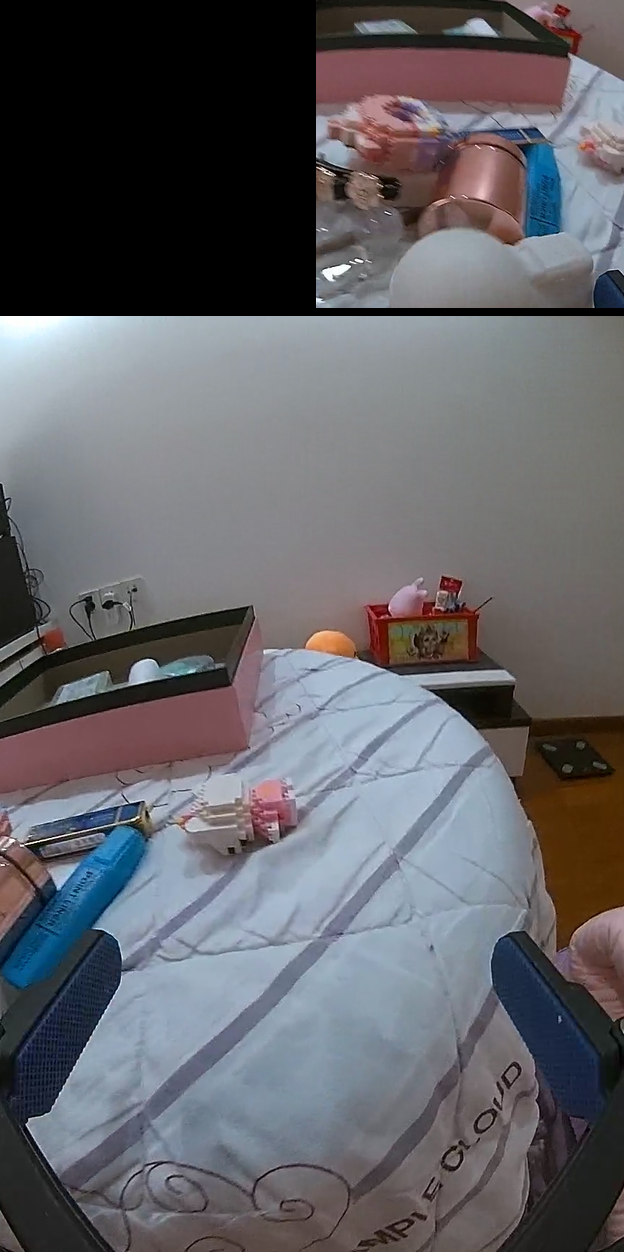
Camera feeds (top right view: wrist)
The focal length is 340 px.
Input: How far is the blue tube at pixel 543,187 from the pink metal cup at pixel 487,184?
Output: approx. 2.3in
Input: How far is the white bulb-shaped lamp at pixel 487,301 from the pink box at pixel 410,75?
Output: approx. 8.7in
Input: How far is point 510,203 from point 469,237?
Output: approx. 1.7in
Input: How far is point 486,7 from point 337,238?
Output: approx. 16.6in
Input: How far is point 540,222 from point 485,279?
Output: approx. 3.3in
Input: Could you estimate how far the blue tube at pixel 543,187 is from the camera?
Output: approx. 7.3in
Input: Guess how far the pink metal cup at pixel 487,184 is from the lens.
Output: approx. 5.4in
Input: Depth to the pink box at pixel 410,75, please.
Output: approx. 10.7in
